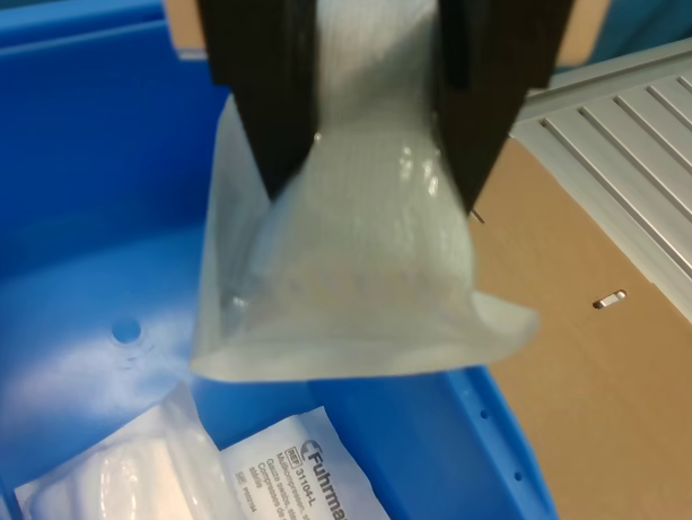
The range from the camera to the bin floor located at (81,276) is 12.4 in.
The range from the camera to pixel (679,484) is 14.1 in.
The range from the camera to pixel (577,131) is 20.6 in.
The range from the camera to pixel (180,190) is 13.4 in.
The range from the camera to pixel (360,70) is 4.2 in.
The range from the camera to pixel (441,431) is 9.1 in.
